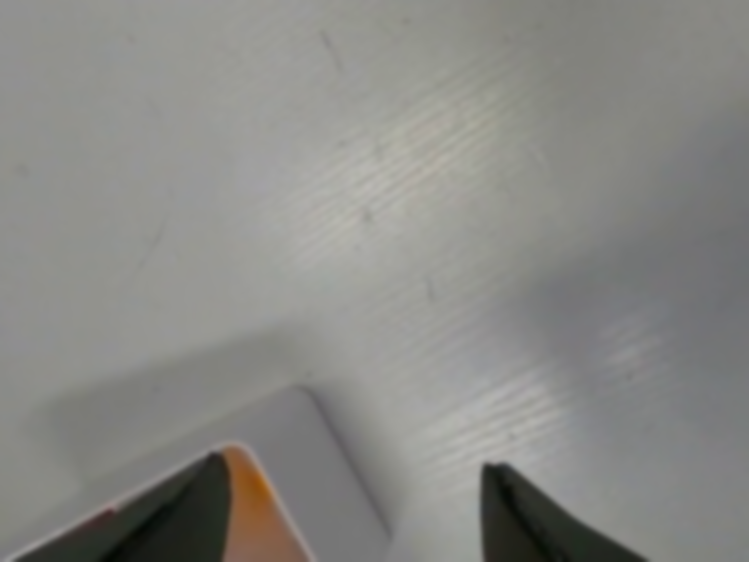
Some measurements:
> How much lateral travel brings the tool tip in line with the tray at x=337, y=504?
1.3 centimeters to the left, more or less.
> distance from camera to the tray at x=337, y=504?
I'd say 30.3 centimeters.
